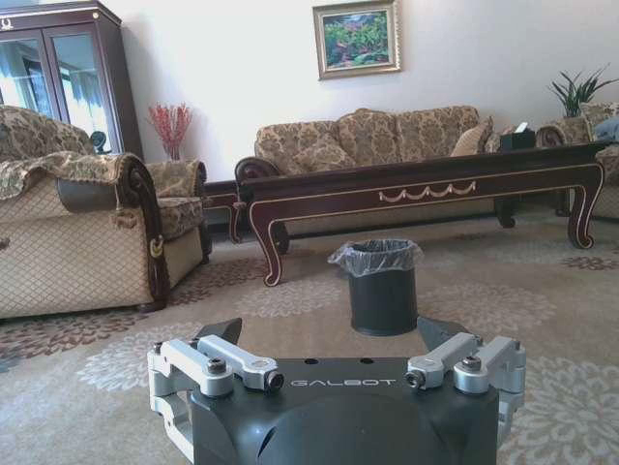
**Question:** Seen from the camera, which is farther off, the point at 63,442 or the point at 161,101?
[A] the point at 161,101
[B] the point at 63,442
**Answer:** A

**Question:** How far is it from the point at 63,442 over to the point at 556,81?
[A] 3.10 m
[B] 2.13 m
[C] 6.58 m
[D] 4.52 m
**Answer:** D

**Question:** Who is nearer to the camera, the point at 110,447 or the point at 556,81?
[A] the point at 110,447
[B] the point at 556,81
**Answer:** A

